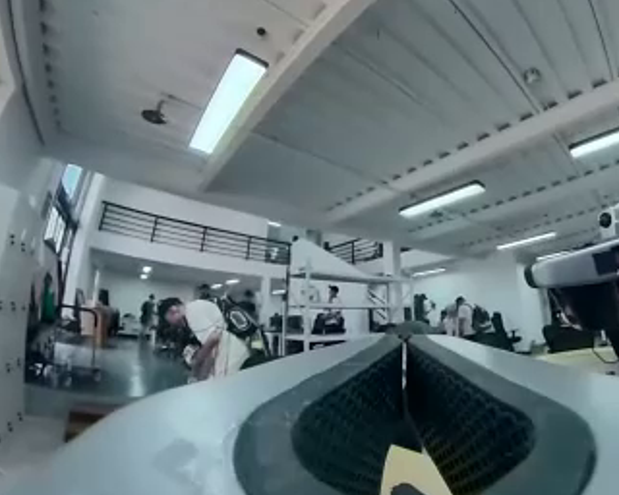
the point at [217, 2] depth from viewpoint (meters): 1.30
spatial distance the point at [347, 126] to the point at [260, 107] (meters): 0.74
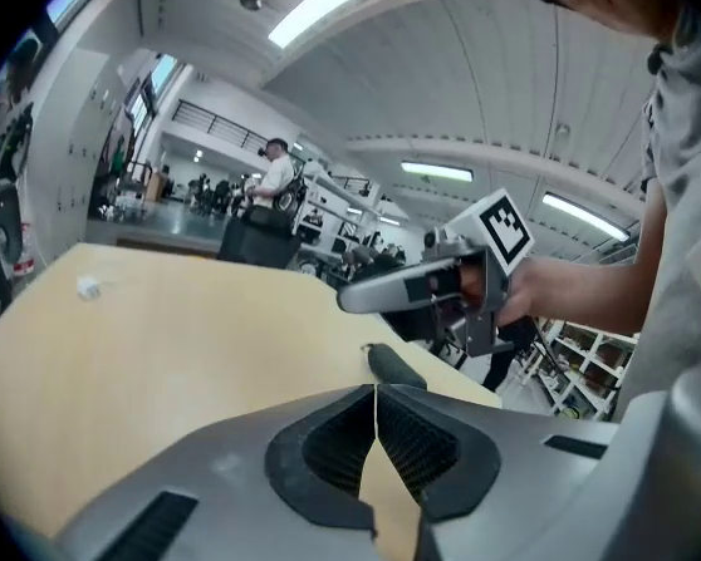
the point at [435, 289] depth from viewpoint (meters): 0.15
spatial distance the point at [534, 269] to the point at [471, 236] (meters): 0.08
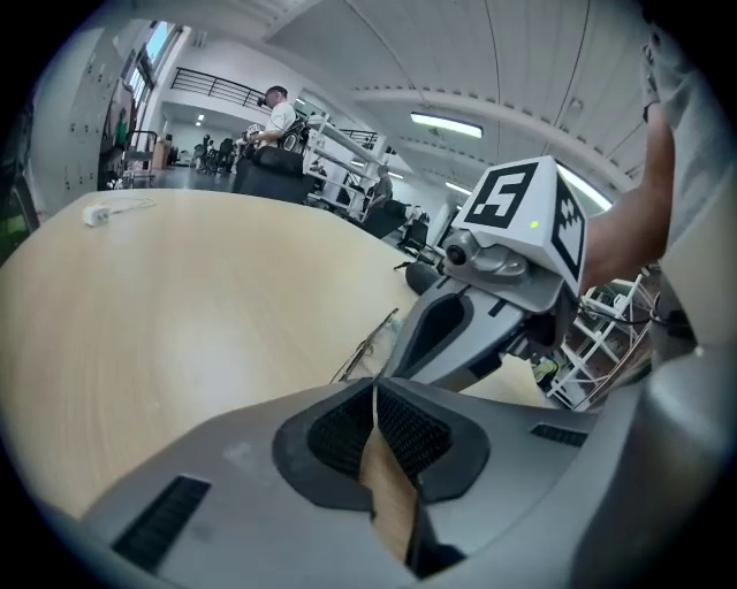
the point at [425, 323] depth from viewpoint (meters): 0.14
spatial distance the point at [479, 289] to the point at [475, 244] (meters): 0.03
